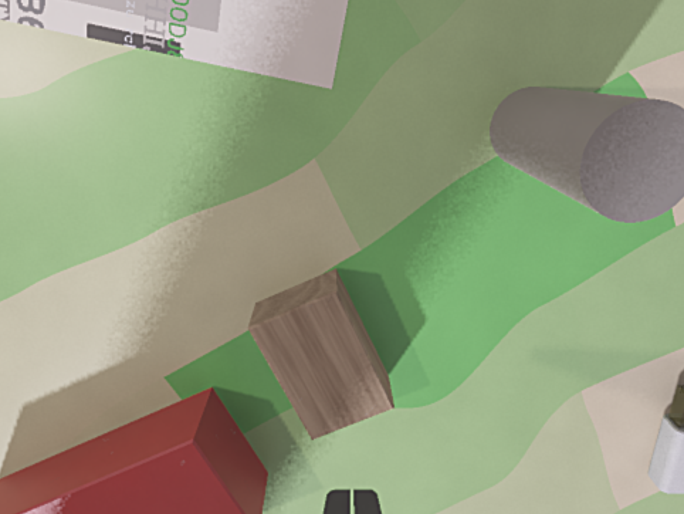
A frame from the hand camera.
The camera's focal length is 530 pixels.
[request] How far off is the plug @ 683,439 from whoever took this picture? I need it in mm. No need to be exact. Tell me briefly.
[reply] The plug @ 683,439 lies at roughly 200 mm from the camera.
[request] Depth estimate for the cylinder @ 602,148, please. I need it in mm. No need to be exact. Answer in a sentence.
[reply] From the viewpoint of this photo, the cylinder @ 602,148 is 108 mm away.
[request] Please estimate how far the plug @ 683,439 lies from the block @ 321,355. I need it in mm. No need to be exact. Answer in a sentence.
[reply] The distance from the plug @ 683,439 to the block @ 321,355 is 143 mm.
[request] between the spot at pixel 673,401 and the spot at pixel 97,10 which is further from camera
Answer in a sentence.
[reply] Given the spot at pixel 673,401 and the spot at pixel 97,10, the farther one from the lens is the spot at pixel 673,401.
[request] How far back from the lens is the spot at pixel 293,67? I need it in mm. No need to be exact. Answer in a sentence.
[reply] The photo places the spot at pixel 293,67 at a depth of 164 mm.
[request] Distance of the block @ 321,355 from the lens? I need it in mm. No need to be exact. Answer in a sentence.
[reply] In camera coordinates, the block @ 321,355 has a depth of 175 mm.
